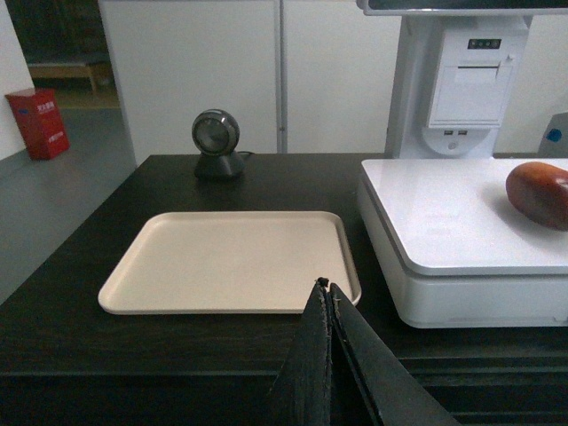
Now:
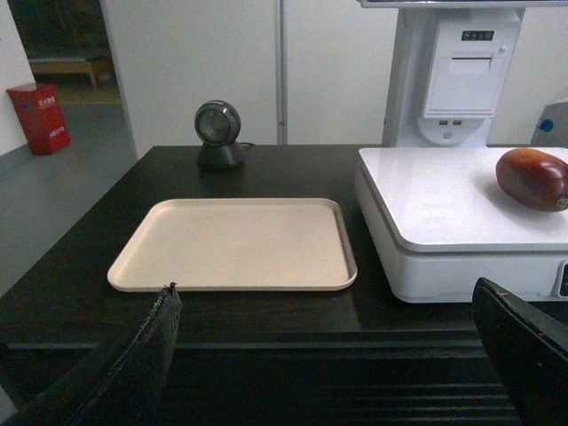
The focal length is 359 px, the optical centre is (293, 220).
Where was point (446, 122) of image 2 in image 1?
[452, 132]
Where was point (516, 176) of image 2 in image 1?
[528, 192]
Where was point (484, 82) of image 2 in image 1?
[490, 91]
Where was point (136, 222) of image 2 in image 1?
[130, 237]
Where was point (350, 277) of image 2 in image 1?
[353, 298]
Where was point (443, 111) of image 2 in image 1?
[448, 121]
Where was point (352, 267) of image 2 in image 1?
[356, 287]
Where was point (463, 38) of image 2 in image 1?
[469, 46]
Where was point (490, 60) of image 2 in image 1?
[497, 69]
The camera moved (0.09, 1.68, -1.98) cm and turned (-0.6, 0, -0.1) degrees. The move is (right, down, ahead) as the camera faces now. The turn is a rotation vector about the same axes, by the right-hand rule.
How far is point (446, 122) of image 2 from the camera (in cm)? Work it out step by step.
In image 1: (452, 132)
Lens distortion: small
Without the rotation = (452, 132) rotated by (0.6, 0, 0.1) degrees = (453, 128)
Disparity in x = 453 - 446 = 7 px, too small to triangulate
Depth by eye: about 61.9 cm
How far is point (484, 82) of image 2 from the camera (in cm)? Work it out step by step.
In image 1: (490, 91)
Lens distortion: small
Without the rotation = (490, 91) rotated by (0.6, 0, 0.1) degrees = (491, 87)
Disparity in x = 491 - 484 = 7 px, too small to triangulate
Depth by eye: about 56.8 cm
